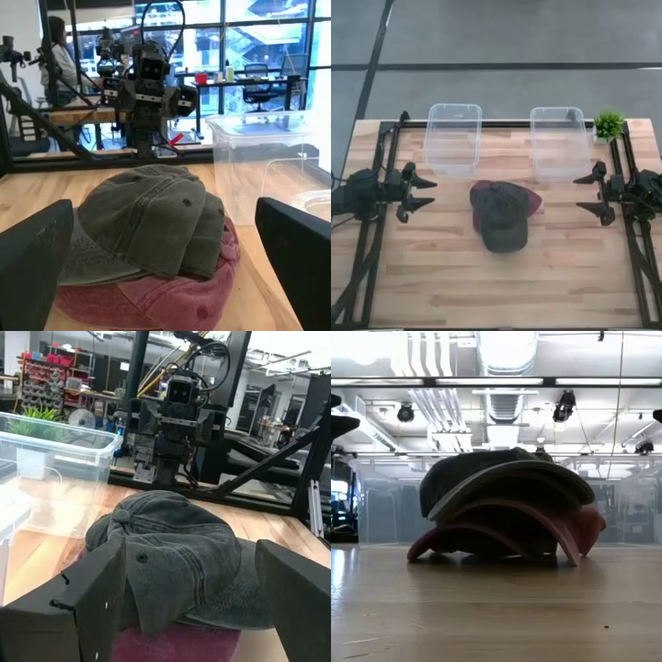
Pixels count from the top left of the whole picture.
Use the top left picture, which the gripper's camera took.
sideways move to the grey cap @ [149, 221] (cm; count right as positive): -0.4
end effector to the grey cap @ [149, 221] axial (cm): 14.1
EE vertical move in image to aim at the grey cap @ [149, 221]: down
